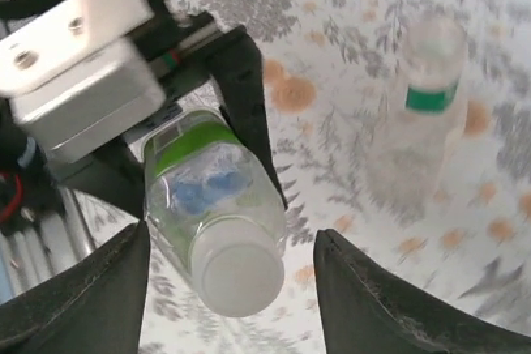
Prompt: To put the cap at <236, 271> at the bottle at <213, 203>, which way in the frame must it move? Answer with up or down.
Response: up

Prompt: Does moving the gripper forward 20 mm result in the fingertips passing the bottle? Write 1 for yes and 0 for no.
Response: 0

